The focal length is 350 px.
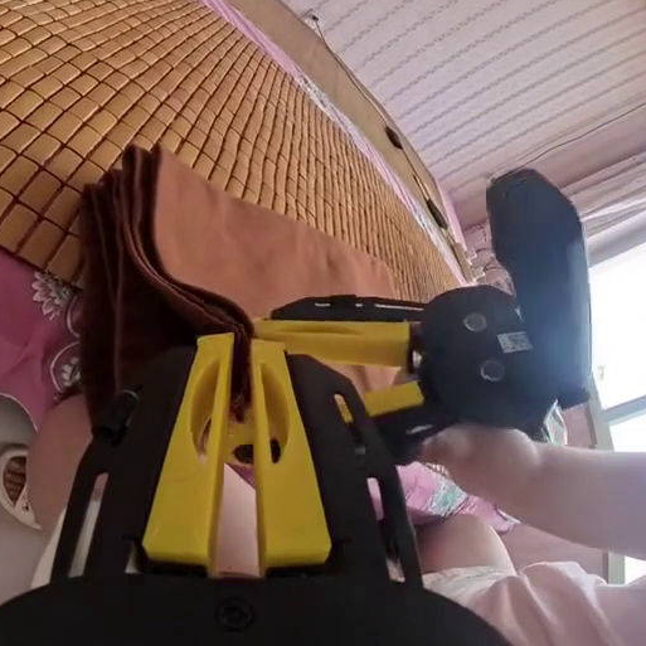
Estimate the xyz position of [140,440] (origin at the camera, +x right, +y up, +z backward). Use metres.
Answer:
(-0.042, -0.028, -0.072)

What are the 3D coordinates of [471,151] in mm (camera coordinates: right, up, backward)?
(1053, 1148, -2204)

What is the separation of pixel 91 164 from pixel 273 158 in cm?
35.4

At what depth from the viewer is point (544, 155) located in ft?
7.030

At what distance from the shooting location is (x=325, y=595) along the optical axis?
4.8 cm

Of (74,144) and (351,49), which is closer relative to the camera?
(74,144)

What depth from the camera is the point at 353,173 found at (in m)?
0.893

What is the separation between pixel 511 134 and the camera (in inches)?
81.16

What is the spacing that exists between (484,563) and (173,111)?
929mm

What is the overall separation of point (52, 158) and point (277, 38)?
111.7 cm

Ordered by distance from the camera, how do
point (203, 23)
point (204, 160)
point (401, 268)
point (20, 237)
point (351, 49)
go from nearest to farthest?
point (20, 237) → point (204, 160) → point (203, 23) → point (401, 268) → point (351, 49)

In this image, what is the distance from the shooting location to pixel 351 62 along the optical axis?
176.9 cm

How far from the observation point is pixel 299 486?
0.237ft

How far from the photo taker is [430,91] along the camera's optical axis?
1896mm

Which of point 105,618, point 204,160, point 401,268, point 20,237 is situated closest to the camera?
point 105,618

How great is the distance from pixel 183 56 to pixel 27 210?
17.98 inches

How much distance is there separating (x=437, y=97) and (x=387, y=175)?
1.234 m

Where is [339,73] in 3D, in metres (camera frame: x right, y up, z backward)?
(0.128, 1.171, -1.460)

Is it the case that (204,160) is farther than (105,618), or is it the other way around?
(204,160)

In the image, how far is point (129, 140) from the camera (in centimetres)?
31.4

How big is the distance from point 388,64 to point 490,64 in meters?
0.631

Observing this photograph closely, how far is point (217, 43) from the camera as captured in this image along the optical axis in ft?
1.967

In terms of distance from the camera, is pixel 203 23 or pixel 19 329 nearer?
pixel 19 329
